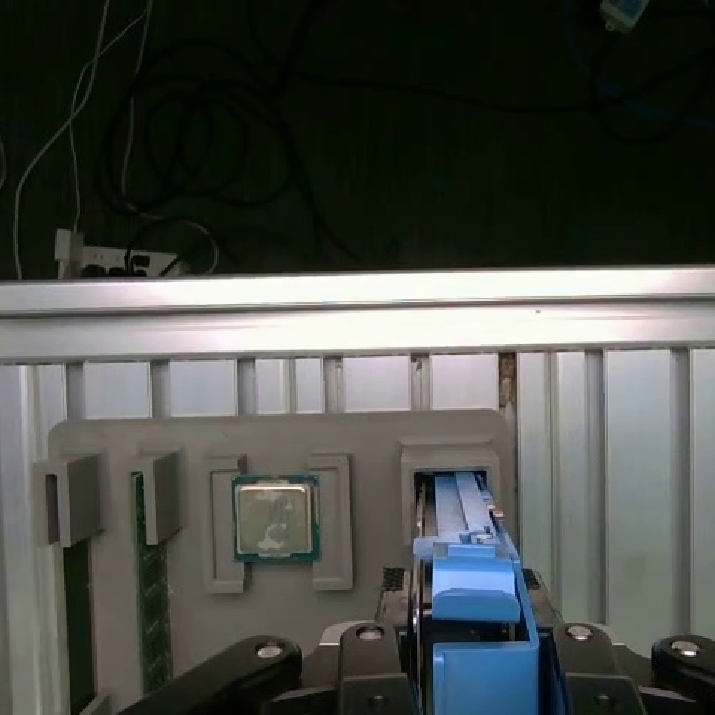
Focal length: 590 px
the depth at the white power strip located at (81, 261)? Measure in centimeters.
107 cm or so.

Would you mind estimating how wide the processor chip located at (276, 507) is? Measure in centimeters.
That'd be about 4 cm.

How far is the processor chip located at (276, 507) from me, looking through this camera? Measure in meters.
Around 0.25 m.

